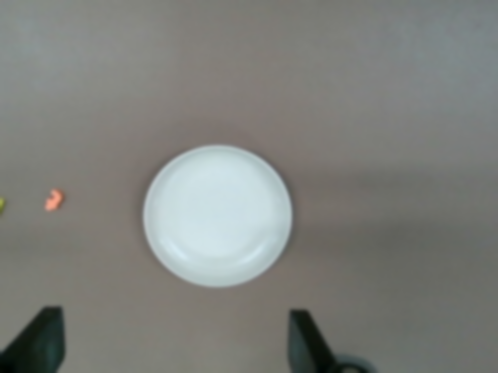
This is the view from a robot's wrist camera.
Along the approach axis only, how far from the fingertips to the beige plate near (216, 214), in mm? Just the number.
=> 369
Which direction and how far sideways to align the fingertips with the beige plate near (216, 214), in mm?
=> 31 right
